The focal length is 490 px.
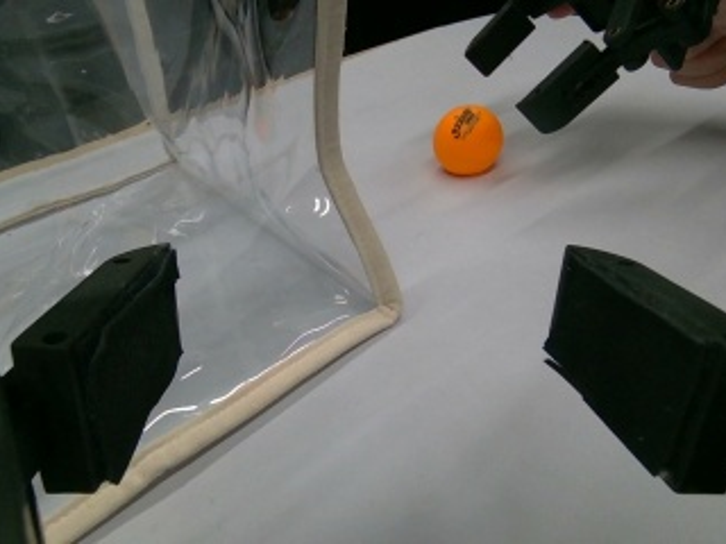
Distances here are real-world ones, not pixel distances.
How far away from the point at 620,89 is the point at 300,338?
13.68 inches

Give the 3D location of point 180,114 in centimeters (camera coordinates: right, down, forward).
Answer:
(-12.4, -10.7, 32.5)

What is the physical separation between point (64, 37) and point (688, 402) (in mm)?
455

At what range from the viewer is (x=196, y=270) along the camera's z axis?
246 mm

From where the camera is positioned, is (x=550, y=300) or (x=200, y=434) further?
(x=550, y=300)

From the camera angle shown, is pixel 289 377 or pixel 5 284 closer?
pixel 289 377

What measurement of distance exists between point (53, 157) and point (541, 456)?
16.77 inches

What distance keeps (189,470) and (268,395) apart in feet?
0.115

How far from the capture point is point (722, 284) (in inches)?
8.18

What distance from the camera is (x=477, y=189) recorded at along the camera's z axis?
0.290 meters

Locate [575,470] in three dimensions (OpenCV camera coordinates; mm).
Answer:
(62, 58, 148)

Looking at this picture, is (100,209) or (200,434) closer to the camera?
(200,434)

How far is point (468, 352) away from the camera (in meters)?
0.188

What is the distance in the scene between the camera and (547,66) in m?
0.463

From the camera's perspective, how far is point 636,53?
0.738 ft

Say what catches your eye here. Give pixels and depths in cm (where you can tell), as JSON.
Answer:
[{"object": "orange ping-pong ball", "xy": [468, 137], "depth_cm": 28.1}, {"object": "clear plastic bag", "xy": [225, 191]}]

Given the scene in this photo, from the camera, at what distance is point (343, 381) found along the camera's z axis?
181 millimetres

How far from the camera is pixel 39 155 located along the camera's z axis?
39.5 cm
